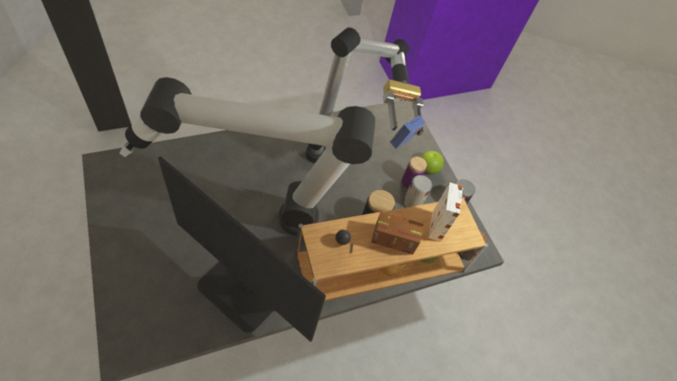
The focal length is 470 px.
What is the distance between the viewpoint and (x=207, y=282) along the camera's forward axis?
136.2 centimetres

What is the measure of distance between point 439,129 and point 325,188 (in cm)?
165.8

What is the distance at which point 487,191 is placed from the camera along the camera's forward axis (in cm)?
259.3

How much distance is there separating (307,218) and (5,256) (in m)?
1.495

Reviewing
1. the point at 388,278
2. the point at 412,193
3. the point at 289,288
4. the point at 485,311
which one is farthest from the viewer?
the point at 485,311

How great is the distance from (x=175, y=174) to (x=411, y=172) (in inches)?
30.99

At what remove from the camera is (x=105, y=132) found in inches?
97.09

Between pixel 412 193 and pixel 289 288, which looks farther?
pixel 412 193

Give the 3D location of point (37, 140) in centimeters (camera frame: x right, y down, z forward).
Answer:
(-152.1, -25.1, 238.1)

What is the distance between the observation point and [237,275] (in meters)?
1.291

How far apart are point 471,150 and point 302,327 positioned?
1.865 metres

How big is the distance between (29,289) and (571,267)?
8.234ft

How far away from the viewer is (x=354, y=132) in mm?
1105

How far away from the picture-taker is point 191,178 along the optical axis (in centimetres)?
156.0

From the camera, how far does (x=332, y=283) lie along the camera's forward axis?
1.409 m

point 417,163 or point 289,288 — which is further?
point 417,163

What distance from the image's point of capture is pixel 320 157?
4.100ft

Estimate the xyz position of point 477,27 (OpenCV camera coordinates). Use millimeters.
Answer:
(748, -877, 2542)

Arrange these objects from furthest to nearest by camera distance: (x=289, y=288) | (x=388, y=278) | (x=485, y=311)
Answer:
(x=485, y=311) > (x=388, y=278) > (x=289, y=288)

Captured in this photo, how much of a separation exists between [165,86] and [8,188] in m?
1.546

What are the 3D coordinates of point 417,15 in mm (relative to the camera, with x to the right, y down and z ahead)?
(419, -927, 2496)

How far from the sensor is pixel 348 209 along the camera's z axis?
1576mm

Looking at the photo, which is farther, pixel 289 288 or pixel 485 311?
pixel 485 311
